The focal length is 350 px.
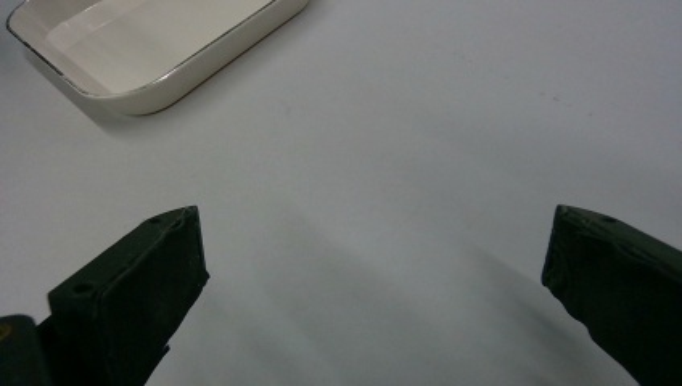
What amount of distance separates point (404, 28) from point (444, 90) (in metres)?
0.052

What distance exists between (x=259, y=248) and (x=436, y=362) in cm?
6.9

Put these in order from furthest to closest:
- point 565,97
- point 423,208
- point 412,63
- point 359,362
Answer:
point 412,63
point 565,97
point 423,208
point 359,362

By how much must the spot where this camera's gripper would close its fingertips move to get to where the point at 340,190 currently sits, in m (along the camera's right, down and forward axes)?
(-0.009, -0.010, 0.023)

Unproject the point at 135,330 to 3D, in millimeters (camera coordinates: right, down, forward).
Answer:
(-37, 25, 63)

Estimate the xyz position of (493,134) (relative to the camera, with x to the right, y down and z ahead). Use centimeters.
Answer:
(6.2, -2.4, 14.1)

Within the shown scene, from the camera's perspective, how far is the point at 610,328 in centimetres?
7.0

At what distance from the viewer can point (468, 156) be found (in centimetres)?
13.7

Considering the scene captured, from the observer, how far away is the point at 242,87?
0.575ft

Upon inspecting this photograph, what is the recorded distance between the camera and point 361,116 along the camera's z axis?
15.5 cm

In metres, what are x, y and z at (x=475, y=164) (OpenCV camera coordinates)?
(0.052, -0.011, 0.134)

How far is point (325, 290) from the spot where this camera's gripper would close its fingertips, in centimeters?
2.7

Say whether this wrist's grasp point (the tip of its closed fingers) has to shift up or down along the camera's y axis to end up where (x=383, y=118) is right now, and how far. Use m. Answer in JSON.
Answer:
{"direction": "up", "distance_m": 0.041}

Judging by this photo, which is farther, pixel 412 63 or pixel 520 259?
pixel 412 63

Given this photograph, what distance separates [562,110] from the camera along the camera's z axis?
0.473 ft

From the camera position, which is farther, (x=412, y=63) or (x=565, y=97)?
(x=412, y=63)

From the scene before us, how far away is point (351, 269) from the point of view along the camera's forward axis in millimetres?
117

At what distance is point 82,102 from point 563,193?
230 mm

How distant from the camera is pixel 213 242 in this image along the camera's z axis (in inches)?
5.09

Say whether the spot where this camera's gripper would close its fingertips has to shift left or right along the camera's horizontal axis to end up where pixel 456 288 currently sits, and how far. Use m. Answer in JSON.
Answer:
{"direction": "right", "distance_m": 0.028}

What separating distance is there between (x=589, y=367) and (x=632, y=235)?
48 millimetres

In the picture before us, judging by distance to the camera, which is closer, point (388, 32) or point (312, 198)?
point (312, 198)

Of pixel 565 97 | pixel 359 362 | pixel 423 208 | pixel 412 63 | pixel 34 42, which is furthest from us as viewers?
pixel 34 42

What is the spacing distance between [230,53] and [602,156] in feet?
0.572

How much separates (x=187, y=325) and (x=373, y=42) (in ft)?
0.512

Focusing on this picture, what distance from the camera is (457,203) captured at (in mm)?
126

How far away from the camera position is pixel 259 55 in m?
0.188
